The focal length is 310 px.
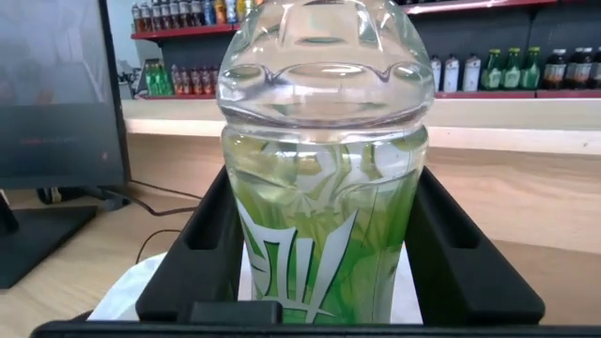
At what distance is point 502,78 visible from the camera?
1542 millimetres

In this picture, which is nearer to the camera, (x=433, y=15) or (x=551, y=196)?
(x=551, y=196)

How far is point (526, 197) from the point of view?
0.37 m

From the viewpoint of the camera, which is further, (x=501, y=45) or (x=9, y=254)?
(x=501, y=45)

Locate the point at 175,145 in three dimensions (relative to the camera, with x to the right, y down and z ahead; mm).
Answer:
(-206, -37, 506)

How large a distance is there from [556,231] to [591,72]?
5.112 feet

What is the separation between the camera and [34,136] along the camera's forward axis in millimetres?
382

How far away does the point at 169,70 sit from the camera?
202.6cm

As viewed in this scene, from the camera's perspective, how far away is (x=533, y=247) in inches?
14.84

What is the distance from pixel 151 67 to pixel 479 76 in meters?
1.92

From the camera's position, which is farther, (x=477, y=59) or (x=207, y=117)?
(x=477, y=59)

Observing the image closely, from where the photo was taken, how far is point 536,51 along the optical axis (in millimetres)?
1552

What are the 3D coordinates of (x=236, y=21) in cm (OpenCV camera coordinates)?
(-36.1, -85.0, 175.0)

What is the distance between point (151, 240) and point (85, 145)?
160 mm

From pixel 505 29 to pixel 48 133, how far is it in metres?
1.99

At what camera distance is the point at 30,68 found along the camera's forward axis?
36.9 centimetres

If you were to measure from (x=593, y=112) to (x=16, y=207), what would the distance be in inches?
33.15

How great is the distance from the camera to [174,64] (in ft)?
6.77

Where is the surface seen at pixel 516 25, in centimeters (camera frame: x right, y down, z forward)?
(114.5, -74.7, 157.7)

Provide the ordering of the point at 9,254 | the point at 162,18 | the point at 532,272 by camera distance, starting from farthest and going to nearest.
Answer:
the point at 162,18 > the point at 9,254 > the point at 532,272

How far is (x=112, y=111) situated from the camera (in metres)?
0.37

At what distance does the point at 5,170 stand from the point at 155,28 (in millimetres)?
1765

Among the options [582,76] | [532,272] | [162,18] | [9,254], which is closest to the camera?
[532,272]
